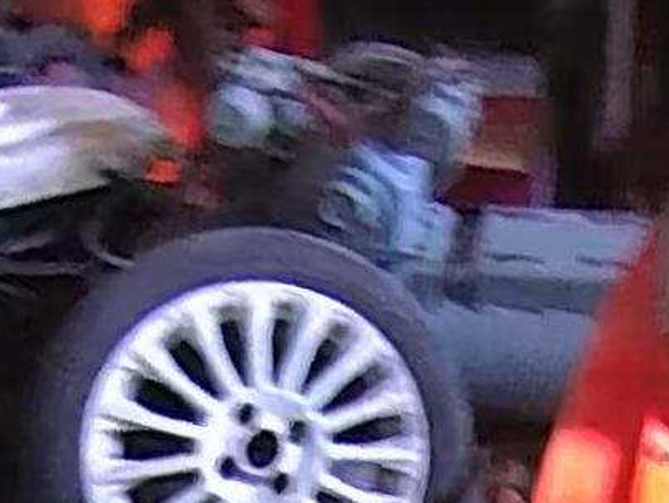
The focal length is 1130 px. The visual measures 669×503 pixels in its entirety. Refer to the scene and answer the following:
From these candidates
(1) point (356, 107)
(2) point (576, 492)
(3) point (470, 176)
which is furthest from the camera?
(3) point (470, 176)

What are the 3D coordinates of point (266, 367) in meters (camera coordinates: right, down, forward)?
(-0.092, 0.159, 1.557)

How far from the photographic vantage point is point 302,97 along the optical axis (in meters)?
1.71

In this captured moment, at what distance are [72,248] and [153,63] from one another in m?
0.71

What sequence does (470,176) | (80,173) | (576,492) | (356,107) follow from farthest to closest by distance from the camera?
(470,176) → (80,173) → (356,107) → (576,492)

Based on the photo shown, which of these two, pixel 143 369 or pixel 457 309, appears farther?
pixel 457 309

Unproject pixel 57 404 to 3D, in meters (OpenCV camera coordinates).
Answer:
(-0.383, 0.214, 1.623)

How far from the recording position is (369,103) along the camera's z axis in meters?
1.71

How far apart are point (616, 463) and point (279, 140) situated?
3.693 ft

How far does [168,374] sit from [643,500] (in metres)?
0.99

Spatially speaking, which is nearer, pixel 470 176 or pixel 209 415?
pixel 209 415

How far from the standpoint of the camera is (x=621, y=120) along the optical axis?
9.053 feet

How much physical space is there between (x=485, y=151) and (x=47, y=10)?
1002 mm

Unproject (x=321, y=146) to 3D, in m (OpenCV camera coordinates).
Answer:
(-0.018, -0.154, 1.718)

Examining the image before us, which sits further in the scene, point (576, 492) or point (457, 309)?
point (457, 309)

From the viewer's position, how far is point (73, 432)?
1.56 metres

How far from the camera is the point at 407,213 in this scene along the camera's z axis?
1.75m

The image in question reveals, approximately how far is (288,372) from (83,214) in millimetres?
562

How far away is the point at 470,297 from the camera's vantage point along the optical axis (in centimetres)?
172.9

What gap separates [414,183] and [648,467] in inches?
43.32

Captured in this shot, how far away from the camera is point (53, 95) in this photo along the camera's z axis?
220.1 cm

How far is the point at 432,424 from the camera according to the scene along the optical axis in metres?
1.57

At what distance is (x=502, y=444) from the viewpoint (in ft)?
5.11
